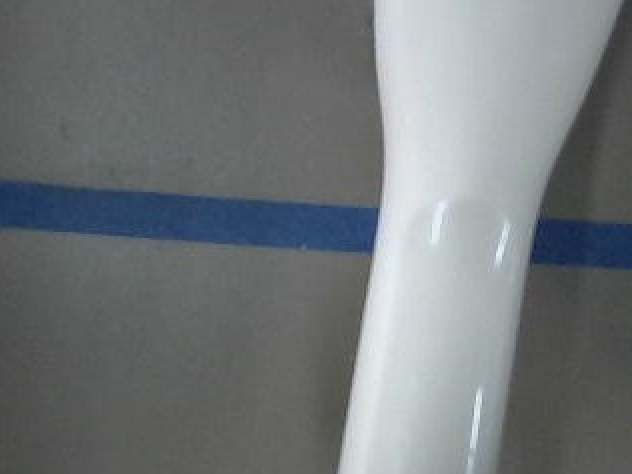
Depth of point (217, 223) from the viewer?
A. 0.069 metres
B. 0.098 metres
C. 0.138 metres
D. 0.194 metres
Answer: D
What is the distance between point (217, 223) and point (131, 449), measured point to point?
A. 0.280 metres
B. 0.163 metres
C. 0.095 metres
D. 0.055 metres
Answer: D
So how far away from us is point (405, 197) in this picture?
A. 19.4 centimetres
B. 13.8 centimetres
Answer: B
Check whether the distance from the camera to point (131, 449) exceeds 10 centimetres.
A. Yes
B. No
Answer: A
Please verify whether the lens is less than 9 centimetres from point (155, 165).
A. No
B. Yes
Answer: A
